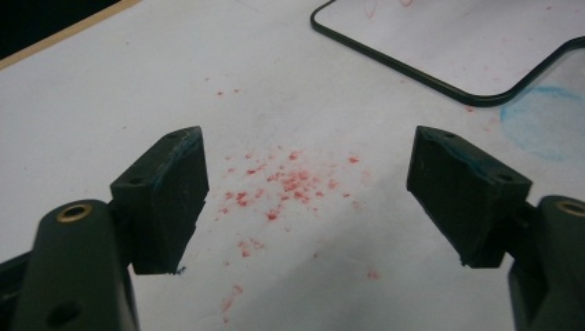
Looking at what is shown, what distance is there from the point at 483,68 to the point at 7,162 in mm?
320

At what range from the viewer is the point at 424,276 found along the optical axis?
0.116 metres

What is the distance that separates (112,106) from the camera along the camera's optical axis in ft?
0.748

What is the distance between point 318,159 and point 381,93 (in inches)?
2.34

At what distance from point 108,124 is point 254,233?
150 mm

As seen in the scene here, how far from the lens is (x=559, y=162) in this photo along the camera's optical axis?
0.132 meters

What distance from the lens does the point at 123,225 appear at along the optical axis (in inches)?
2.81

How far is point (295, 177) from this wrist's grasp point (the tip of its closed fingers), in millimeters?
50

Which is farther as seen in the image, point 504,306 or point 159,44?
point 159,44

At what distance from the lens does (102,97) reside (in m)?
0.238

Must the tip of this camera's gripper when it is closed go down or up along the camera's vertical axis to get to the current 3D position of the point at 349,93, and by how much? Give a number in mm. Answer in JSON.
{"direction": "up", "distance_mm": 40}

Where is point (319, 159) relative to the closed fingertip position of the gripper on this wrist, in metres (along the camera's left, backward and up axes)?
(-0.009, -0.052, -0.001)

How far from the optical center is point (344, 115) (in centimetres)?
17.5

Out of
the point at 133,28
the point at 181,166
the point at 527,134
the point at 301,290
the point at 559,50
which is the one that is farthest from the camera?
the point at 133,28

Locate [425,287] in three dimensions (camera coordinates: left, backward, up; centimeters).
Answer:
(-5.1, -11.4, -4.7)

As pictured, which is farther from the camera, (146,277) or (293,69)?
(293,69)

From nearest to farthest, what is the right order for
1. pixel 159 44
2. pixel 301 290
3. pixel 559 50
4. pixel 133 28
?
pixel 301 290, pixel 559 50, pixel 159 44, pixel 133 28

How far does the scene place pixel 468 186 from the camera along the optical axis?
80 millimetres

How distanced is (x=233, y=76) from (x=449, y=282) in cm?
18.4

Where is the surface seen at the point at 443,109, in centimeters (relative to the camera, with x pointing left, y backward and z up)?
(-8.2, -16.2, 3.1)

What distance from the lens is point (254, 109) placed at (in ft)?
0.634

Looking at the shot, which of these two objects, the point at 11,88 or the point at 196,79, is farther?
the point at 11,88

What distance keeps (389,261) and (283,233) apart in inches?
1.88

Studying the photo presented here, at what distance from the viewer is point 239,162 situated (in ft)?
0.557

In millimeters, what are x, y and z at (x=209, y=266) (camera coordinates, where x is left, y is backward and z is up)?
(38, -137, -46)

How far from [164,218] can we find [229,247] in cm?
6.9

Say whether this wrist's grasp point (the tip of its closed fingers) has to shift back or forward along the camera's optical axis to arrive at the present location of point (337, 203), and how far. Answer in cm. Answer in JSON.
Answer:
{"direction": "forward", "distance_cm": 3.5}
